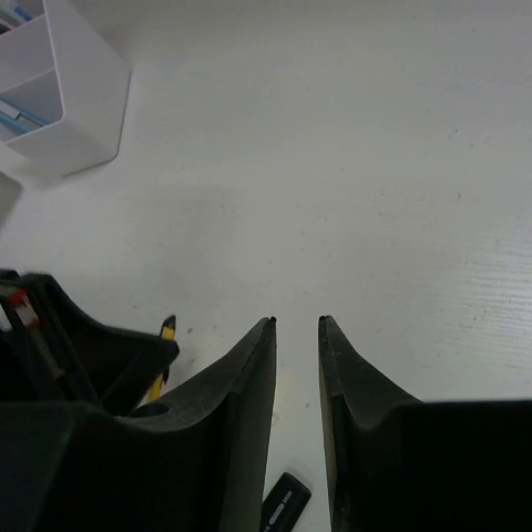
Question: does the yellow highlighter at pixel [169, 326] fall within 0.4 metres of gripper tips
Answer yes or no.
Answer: Yes.

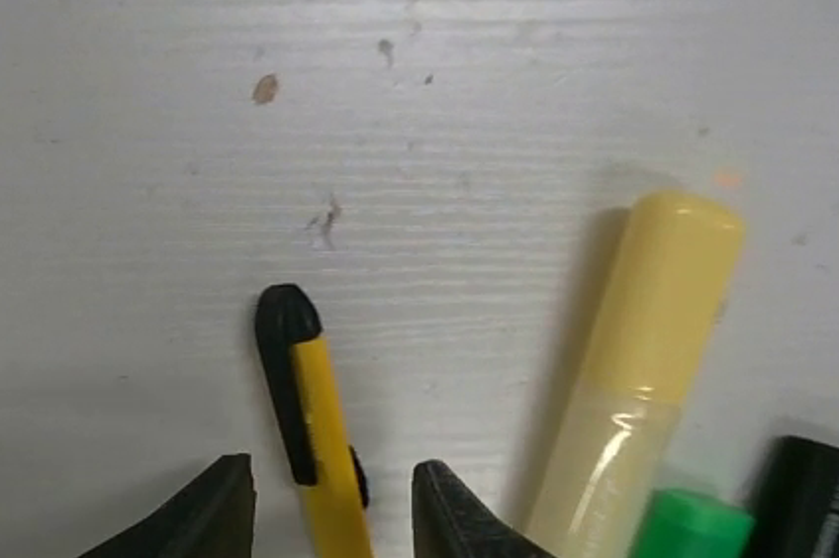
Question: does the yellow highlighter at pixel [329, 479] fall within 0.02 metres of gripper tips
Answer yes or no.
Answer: Yes.

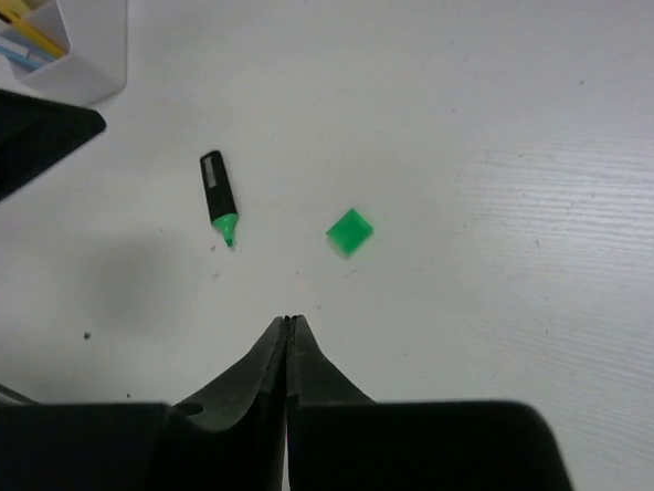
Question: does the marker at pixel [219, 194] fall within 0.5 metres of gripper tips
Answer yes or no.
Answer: Yes.

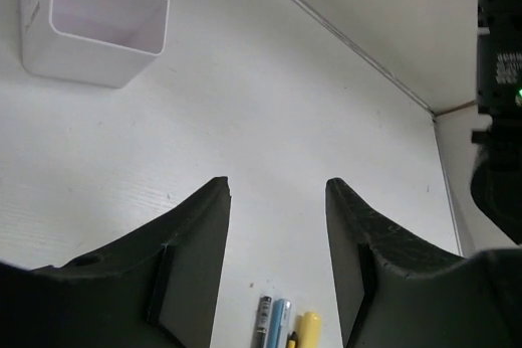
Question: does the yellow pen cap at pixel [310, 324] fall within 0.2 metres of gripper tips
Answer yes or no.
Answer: No.

